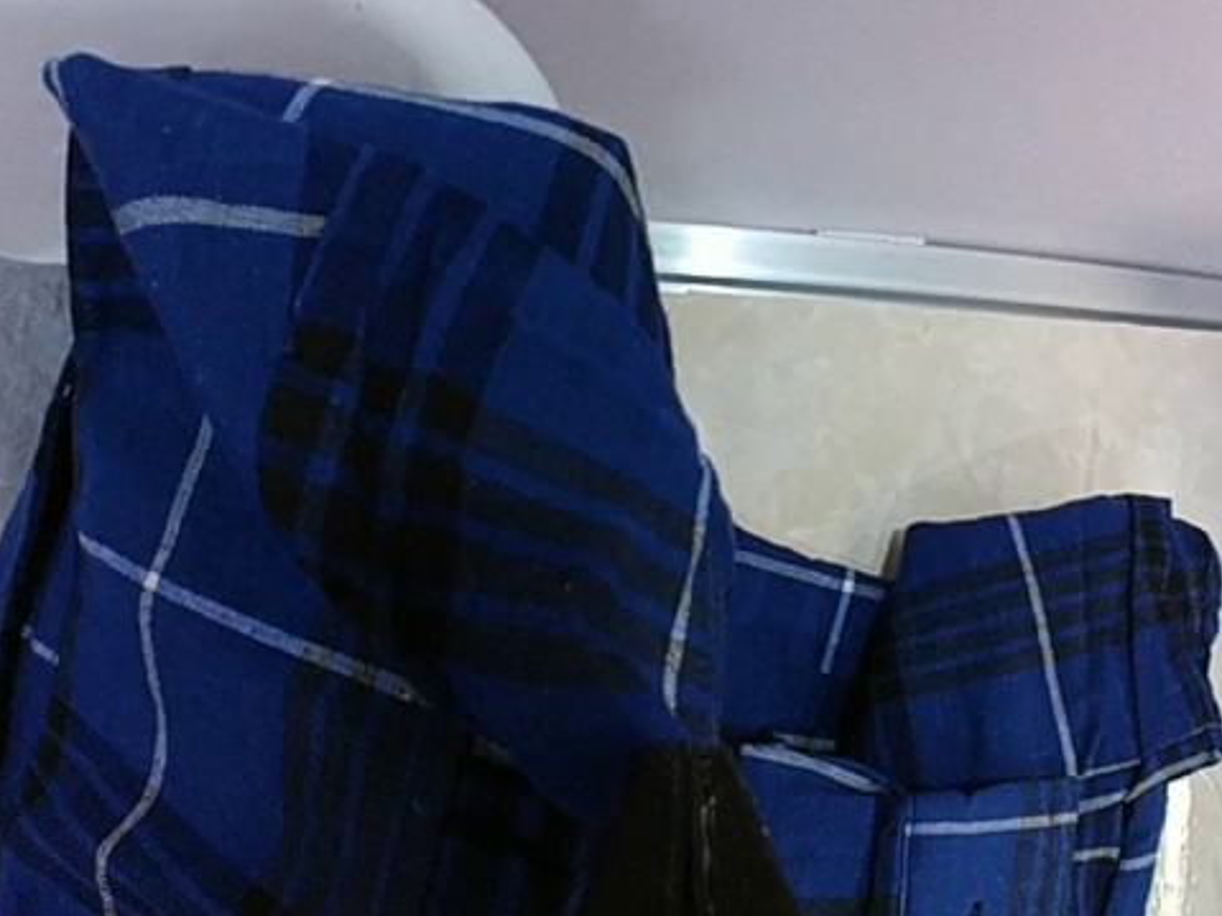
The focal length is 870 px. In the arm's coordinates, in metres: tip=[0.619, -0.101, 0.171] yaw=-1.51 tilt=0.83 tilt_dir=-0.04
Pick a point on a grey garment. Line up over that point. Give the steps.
Grey garment: at (14, 348)
Where the gripper would land: (630, 714)
Offset right in the picture ≈ -0.176 m
Offset up in the picture ≈ 0.082 m
Picture right, in the arm's axes = (cos(yaw), sin(yaw)) = (cos(-1.51), sin(-1.51)) = (0.061, -0.998)
Picture up, in the arm's axes = (-sin(yaw), cos(yaw)) = (0.998, 0.061)
Move = offset right × picture right + offset up × picture up = -0.176 × (0.061, -0.998) + 0.082 × (0.998, 0.061) = (0.071, 0.181) m
New position = tip + move = (0.619, -0.101) + (0.071, 0.181) = (0.690, 0.080) m
Distance to move = √(0.071² + 0.181²) = 0.194 m
Lined up to begin with (within 0.02 m)? 0.194 ≥ 0.02, so no
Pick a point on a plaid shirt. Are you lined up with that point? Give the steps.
Plaid shirt: at (371, 565)
Where the gripper would land: (630, 714)
Offset right in the picture ≈ -0.043 m
Offset up in the picture ≈ 0.027 m
Picture right, in the arm's axes = (cos(yaw), sin(yaw)) = (cos(-1.51), sin(-1.51)) = (0.061, -0.998)
Picture up, in the arm's axes = (-sin(yaw), cos(yaw)) = (0.998, 0.061)
Move = offset right × picture right + offset up × picture up = -0.043 × (0.061, -0.998) + 0.027 × (0.998, 0.061) = (0.024, 0.045) m
New position = tip + move = (0.619, -0.101) + (0.024, 0.045) = (0.643, -0.056) m
Distance to move = √(0.024² + 0.045²) = 0.051 m
Lined up (within 0.02 m)? 0.051 ≥ 0.02, so no
